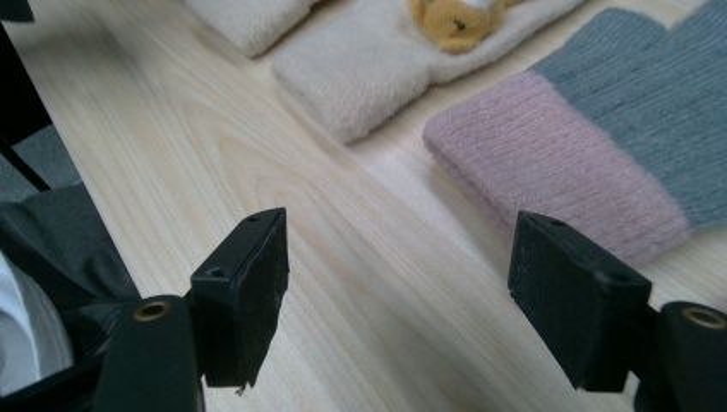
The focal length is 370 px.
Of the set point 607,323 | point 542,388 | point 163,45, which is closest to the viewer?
point 607,323

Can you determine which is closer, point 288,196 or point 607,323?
point 607,323

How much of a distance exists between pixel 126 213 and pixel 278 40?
0.423 feet

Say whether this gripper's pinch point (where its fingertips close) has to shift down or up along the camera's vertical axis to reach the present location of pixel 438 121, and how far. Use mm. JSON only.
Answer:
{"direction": "up", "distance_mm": 39}

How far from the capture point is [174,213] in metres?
0.175

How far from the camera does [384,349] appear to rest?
126 mm

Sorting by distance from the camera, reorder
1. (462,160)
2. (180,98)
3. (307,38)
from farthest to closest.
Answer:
(180,98)
(307,38)
(462,160)

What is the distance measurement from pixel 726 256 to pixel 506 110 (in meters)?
0.083

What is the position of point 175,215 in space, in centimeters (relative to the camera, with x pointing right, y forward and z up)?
(-8.8, 17.4, -0.5)

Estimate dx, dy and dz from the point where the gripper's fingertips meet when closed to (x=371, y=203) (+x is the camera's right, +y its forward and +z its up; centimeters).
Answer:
(-0.5, 4.2, 0.8)

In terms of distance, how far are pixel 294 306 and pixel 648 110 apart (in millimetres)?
148

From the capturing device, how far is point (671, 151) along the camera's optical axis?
12.4 cm

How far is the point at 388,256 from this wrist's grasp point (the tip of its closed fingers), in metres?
0.032

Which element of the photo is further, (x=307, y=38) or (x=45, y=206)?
(x=45, y=206)

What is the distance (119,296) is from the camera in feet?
0.941

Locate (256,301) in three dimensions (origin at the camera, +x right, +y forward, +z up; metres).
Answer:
(-0.021, 0.074, -0.019)

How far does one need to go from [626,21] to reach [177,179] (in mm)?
220

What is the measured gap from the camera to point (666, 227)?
11.2 cm

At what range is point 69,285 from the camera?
291mm

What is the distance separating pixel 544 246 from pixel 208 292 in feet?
0.228

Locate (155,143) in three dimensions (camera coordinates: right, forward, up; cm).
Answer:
(-11.3, 20.3, 3.4)

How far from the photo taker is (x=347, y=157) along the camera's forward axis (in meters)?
0.169

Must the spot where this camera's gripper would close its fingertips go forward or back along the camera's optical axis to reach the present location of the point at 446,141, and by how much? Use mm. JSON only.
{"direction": "forward", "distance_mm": 25}

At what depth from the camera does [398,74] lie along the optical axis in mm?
166

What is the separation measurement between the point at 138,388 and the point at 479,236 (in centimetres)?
11.6

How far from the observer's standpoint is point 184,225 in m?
0.170
